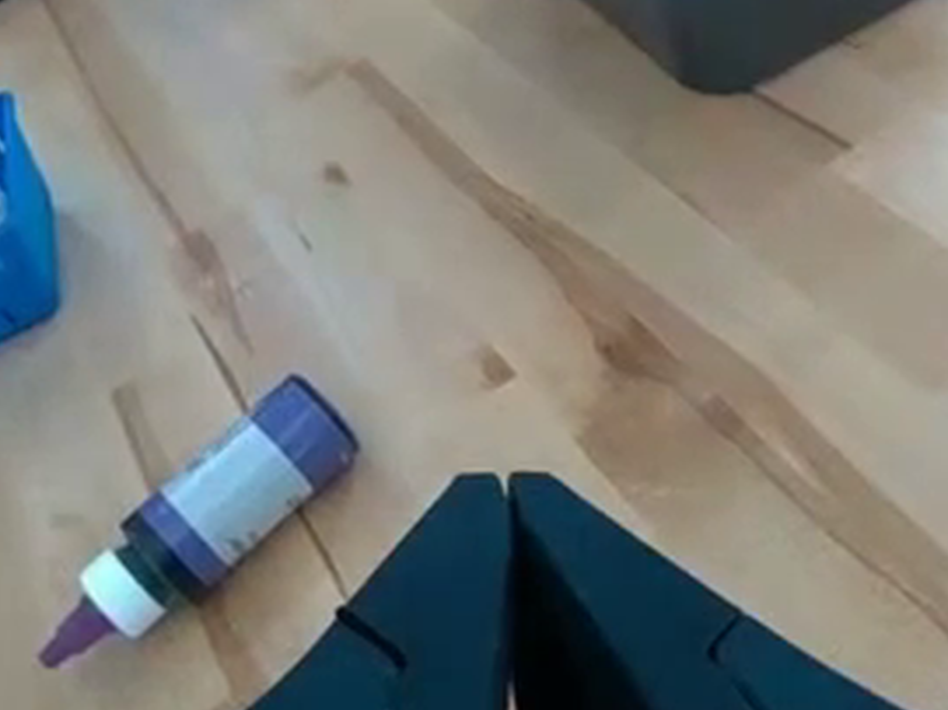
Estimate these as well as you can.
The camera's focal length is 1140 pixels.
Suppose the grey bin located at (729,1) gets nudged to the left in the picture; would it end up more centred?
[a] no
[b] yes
b
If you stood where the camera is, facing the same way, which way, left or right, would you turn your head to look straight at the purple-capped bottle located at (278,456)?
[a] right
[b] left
b
